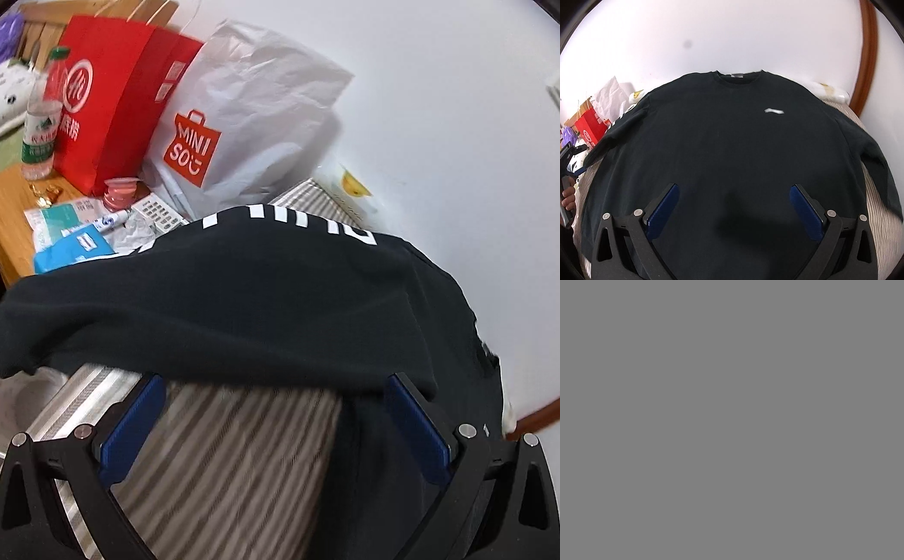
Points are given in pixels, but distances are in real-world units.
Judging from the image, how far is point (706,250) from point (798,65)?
0.546 meters.
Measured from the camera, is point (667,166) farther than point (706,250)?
Yes.
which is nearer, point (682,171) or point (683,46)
Point (682,171).
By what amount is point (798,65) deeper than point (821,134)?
0.135 meters.
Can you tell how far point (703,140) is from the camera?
0.245 meters.
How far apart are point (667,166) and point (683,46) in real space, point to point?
0.412 meters.
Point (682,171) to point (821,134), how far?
0.274 meters.
